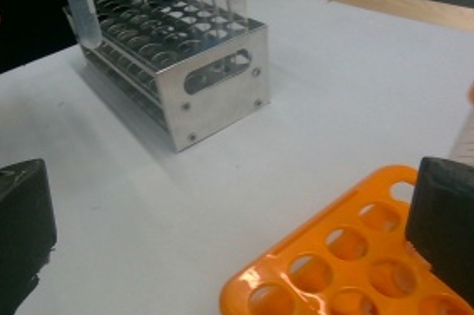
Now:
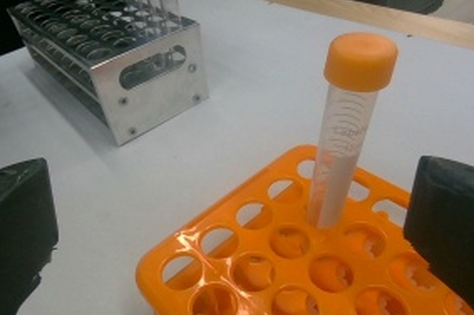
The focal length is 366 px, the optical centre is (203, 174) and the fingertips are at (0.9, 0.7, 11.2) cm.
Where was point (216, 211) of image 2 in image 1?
[304, 237]
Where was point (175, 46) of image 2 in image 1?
[240, 49]
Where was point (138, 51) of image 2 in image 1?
[204, 55]
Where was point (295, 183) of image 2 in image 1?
[390, 208]
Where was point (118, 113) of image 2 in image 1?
[179, 118]
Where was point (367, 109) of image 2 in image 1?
out of view
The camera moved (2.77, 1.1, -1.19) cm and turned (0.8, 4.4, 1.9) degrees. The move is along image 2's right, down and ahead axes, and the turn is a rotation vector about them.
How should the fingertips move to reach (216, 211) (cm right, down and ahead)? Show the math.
Same point in image 1: (304, 237)
Lens distortion: small
Without the rotation = (304, 237) rotated by (-0.8, -4.4, -1.9) degrees = (277, 238)
Parallax in x = 277 - 216 = 61 px
Pixels from centre = 277 - 203 = 74 px
Depth = (focal length × move right - pixels from centre × move ahead) / parallax = (366 × 2.77 - 74 × (-1.19)) / 61 = (1013.82 - (-88.06)) / 61 = 1101.88 / 61 = 18.1 cm
Right of the camera = (x - centre x) × depth / focal length = (216 - 203) × 18.1 / 366 = 0.6 cm
Down from the camera = (y - centre y) × depth / focal length = (211 - 174) × 18.1 / 366 = 1.8 cm
From the fingertips = (right, down, depth) - fingertips = (0.6, 1.8, 18.1) - (0.9, 0.7, 11.2) = (-0.3, 1.1, 6.9) cm
Between the fingers? no
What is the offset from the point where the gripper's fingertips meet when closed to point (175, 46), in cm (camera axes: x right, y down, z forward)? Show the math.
Same point in image 1: (240, 49)
Lens distortion: small
Without the rotation = (240, 49) rotated by (-0.8, -4.4, -1.9) degrees = (208, 55)
Parallax in x = 208 - 175 = 33 px
Pixels from centre = 208 - 203 = 5 px
Depth = (focal length × move right - pixels from centre × move ahead) / parallax = (366 × 2.77 - 5 × (-1.19)) / 33 = (1013.82 - (-5.95)) / 33 = 1019.77 / 33 = 30.9 cm
Right of the camera = (x - centre x) × depth / focal length = (175 - 203) × 30.9 / 366 = -2.4 cm
Down from the camera = (y - centre y) × depth / focal length = (46 - 174) × 30.9 / 366 = -10.8 cm
From the fingertips = (right, down, depth) - fingertips = (-2.4, -10.8, 30.9) - (0.9, 0.7, 11.2) = (-3.3, -11.5, 19.7) cm
Between the fingers? no
